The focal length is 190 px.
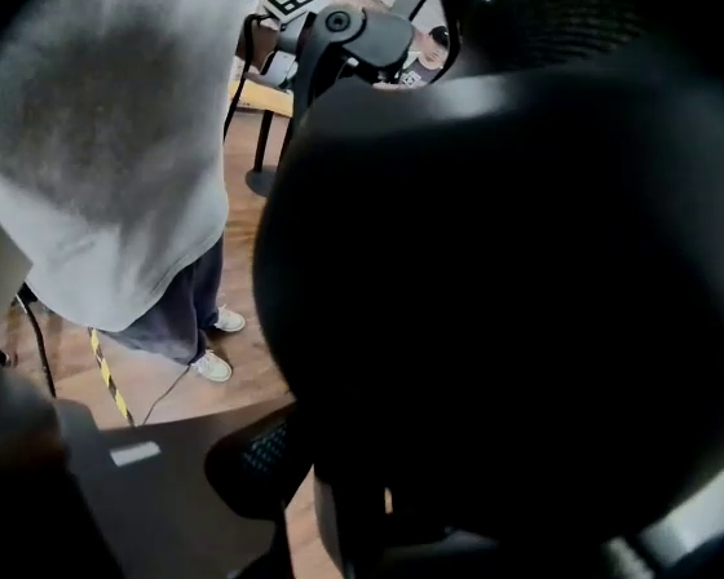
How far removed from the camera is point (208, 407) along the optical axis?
0.629 m

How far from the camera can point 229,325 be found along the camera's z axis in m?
0.854

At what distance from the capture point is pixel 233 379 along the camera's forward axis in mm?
756

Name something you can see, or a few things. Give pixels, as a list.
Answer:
- dark backrest [520, 273]

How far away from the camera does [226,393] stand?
27.90 inches

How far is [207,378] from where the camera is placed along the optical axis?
2.265ft

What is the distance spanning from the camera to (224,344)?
81.1 cm

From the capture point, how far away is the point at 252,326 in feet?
3.044

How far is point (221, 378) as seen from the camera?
71.0cm
